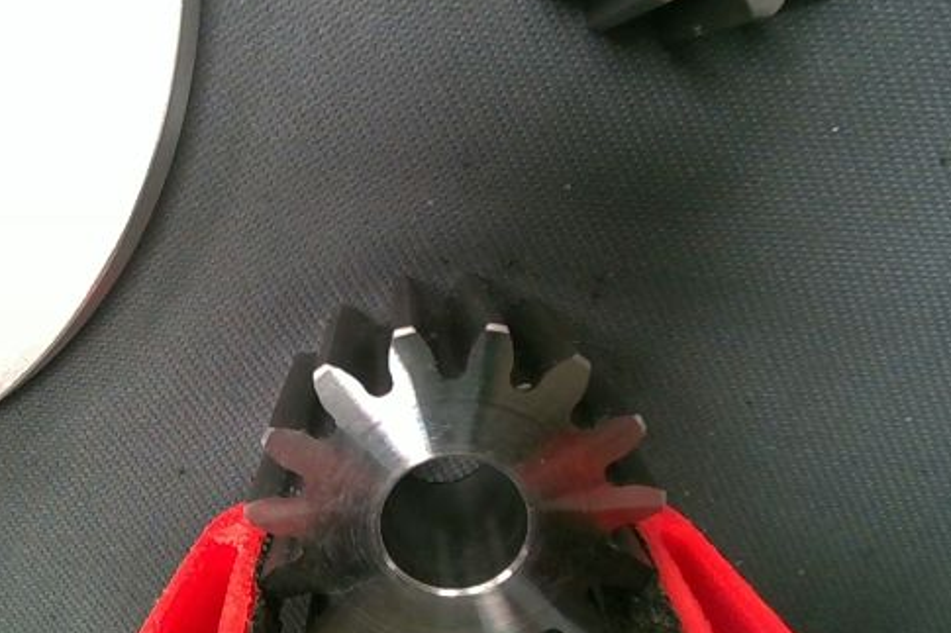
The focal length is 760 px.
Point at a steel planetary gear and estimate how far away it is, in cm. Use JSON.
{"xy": [450, 520], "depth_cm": 8.3}
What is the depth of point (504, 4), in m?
0.086
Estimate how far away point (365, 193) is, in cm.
9.2
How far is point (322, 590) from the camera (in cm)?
7.7
